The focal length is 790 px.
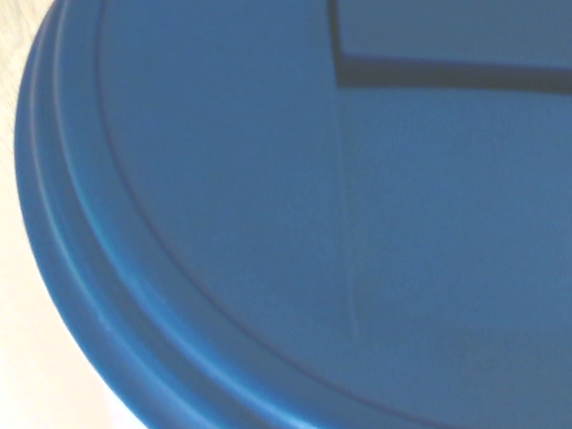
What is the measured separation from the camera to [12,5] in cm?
30.2

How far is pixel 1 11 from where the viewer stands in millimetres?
302

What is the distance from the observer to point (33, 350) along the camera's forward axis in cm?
40.4

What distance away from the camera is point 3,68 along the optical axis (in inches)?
12.40
